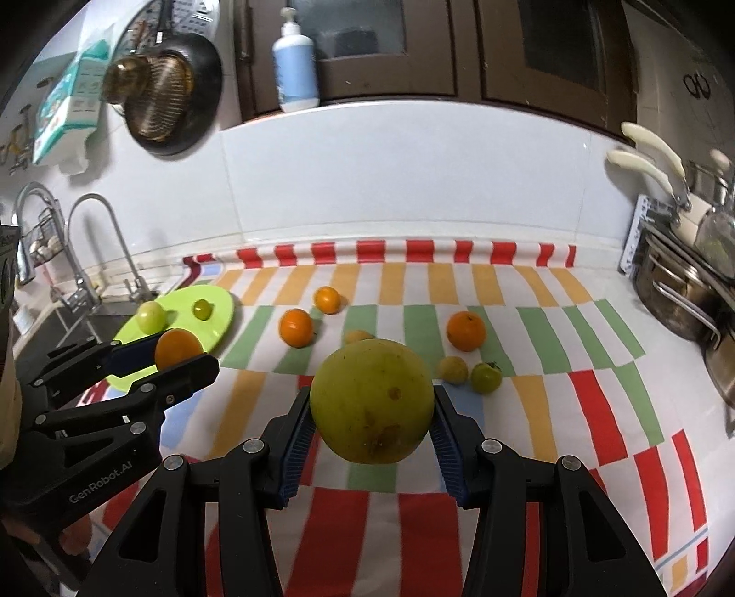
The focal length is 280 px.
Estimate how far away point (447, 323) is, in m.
0.285
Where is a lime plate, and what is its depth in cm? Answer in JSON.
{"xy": [177, 303], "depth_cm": 37.1}
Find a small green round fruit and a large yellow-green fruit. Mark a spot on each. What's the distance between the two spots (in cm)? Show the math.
Small green round fruit: pixel (486, 376), depth ≈ 22.7 cm
Large yellow-green fruit: pixel (371, 390), depth ≈ 8.7 cm
Difference across the image ≈ 10.3 cm
Depth difference = 22.7 - 8.7 = 14.0 cm
Distance = √(difference across the image² + depth difference²) = √(10.3² + 14.0²) = 17.4 cm
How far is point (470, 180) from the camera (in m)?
0.361
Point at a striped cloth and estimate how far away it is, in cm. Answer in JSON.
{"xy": [580, 388], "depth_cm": 22.1}
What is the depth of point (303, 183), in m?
0.384
